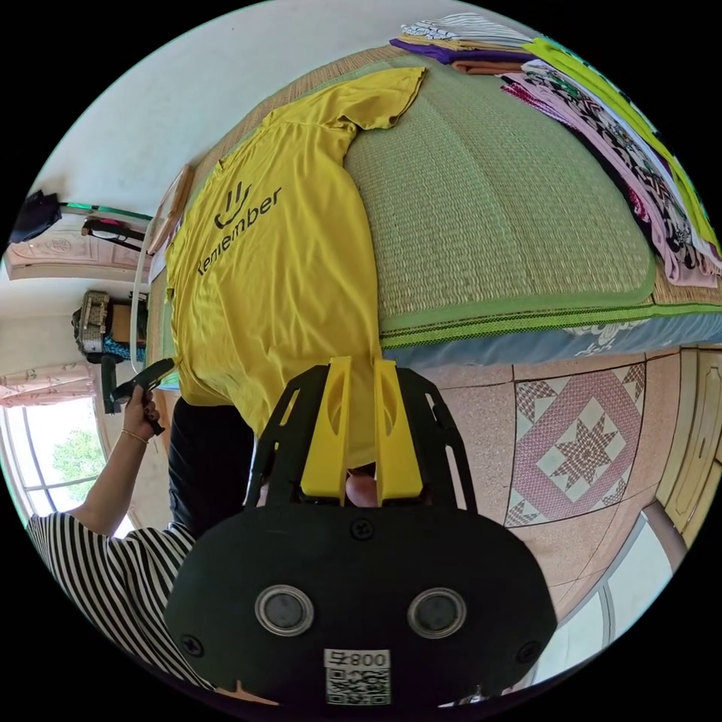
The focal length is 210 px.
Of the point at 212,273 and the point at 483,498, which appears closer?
the point at 212,273

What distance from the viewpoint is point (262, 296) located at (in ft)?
0.96

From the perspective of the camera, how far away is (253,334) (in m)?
0.29

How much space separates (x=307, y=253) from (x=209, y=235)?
42.1cm

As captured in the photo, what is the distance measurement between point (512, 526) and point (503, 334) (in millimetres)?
1030

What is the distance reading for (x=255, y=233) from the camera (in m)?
0.31

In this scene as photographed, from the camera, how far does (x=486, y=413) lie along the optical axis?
688mm

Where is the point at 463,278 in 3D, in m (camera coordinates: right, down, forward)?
(0.095, -0.082, 0.177)

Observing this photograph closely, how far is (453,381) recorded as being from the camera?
73.7cm

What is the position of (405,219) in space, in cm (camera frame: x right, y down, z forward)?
(4.7, -16.4, 20.1)

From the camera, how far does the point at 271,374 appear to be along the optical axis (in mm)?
271

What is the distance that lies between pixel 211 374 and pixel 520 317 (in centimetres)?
51.2

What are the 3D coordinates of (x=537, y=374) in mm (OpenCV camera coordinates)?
(613, 31, 593)

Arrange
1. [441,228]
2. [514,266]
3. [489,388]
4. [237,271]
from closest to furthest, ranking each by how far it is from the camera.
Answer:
[514,266]
[441,228]
[237,271]
[489,388]

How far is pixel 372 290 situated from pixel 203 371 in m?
0.42

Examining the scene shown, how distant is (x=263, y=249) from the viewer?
0.978ft

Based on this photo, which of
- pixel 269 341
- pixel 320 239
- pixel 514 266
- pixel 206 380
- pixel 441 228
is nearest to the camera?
pixel 514 266

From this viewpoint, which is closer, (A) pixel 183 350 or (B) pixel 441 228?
(B) pixel 441 228

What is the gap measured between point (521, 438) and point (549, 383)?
229 millimetres

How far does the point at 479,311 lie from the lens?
0.563 feet

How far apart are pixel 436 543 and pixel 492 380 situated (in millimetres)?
772

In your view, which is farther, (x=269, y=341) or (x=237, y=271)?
(x=237, y=271)

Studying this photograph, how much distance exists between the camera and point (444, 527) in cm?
4.4
